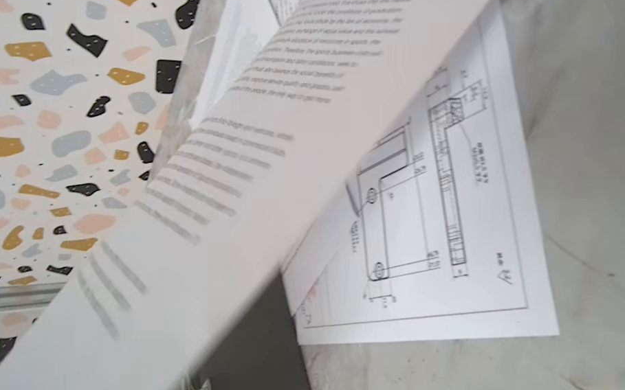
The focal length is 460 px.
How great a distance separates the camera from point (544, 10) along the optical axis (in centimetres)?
16.6

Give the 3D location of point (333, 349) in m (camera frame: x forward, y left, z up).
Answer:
(0.295, -0.015, -0.092)

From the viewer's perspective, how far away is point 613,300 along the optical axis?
0.456ft

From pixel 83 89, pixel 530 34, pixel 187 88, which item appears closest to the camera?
pixel 530 34

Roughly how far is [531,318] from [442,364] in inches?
2.23

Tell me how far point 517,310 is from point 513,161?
57mm

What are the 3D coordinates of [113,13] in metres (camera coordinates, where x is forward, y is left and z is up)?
(0.592, 0.222, 0.196)

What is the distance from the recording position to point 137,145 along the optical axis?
766 millimetres

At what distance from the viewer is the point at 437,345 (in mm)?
212

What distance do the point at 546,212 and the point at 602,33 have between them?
0.062 meters

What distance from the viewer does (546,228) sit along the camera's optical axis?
0.532ft

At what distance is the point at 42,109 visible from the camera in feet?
2.218

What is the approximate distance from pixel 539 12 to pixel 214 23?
0.403 meters

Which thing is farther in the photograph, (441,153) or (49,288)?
(49,288)

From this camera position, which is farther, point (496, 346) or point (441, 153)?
point (441, 153)

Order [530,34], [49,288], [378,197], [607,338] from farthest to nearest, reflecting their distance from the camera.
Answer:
[49,288] → [378,197] → [530,34] → [607,338]

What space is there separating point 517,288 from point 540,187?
0.128 feet

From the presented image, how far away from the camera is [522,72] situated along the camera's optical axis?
17.5 centimetres

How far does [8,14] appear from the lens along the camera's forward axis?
0.571 metres

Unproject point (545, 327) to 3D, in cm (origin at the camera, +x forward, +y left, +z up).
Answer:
(16.1, -8.9, -4.8)

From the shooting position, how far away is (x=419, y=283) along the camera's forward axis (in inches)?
8.84

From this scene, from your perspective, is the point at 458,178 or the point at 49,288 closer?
the point at 458,178

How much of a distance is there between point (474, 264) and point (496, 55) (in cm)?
8.5
